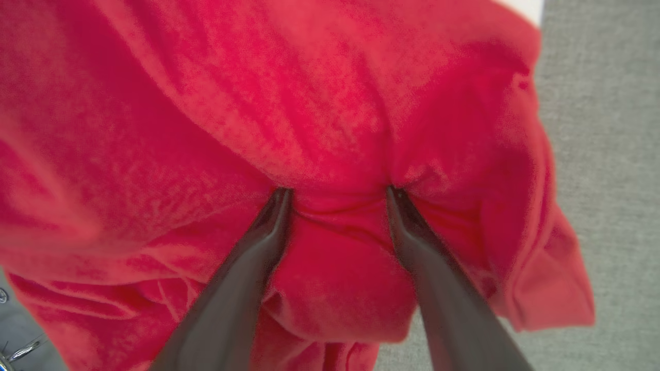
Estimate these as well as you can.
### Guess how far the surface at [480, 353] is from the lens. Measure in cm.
5.0 cm

